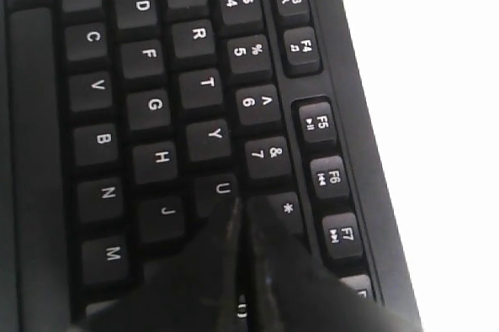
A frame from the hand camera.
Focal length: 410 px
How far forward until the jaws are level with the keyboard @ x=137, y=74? 1.7 in
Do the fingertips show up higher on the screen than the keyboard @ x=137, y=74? no
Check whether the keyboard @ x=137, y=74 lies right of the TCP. no
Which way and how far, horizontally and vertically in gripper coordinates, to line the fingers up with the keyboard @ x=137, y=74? 1.4 in to the left and 1.6 in up
